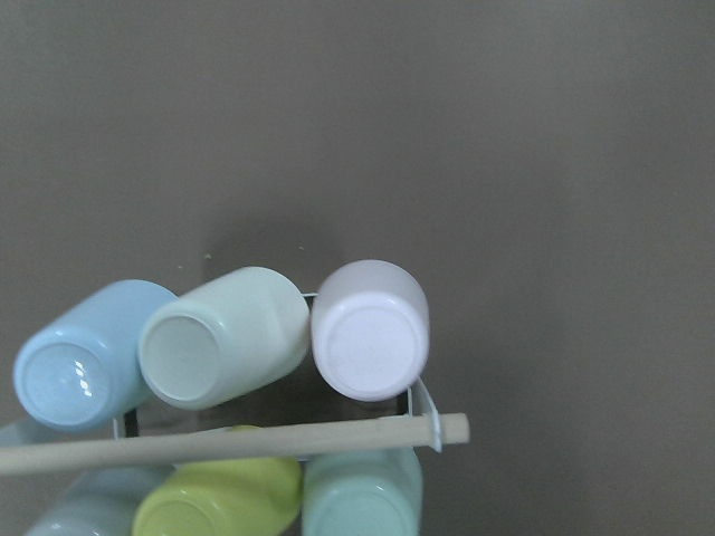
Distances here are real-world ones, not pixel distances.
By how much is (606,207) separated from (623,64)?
119mm

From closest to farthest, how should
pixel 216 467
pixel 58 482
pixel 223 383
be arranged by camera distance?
pixel 223 383 < pixel 216 467 < pixel 58 482

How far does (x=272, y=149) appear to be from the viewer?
41.9 centimetres

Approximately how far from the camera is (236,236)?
0.416m

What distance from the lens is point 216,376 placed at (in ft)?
0.833

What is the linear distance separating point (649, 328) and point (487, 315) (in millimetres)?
132

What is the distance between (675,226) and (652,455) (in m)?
0.187

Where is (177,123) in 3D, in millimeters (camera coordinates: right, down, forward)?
(-146, -119, 418)

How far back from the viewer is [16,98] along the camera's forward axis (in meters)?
0.416

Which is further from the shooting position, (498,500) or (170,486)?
(498,500)

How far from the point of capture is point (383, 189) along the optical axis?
1.377ft

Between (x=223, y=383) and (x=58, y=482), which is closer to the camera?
(x=223, y=383)

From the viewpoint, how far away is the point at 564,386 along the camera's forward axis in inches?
16.47

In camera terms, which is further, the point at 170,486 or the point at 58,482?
the point at 58,482

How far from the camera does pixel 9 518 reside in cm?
41.0

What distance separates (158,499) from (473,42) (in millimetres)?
394

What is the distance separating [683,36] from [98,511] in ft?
1.773

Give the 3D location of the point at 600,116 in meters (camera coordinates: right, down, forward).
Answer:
(0.198, -0.126, 0.424)

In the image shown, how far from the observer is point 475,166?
0.422 m

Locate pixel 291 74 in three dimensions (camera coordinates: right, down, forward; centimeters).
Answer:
(-5.4, -15.9, 42.0)

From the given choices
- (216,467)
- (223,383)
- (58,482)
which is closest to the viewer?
(223,383)

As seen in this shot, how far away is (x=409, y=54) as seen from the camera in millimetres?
423

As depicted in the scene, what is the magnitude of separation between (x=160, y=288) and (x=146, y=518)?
0.134 m
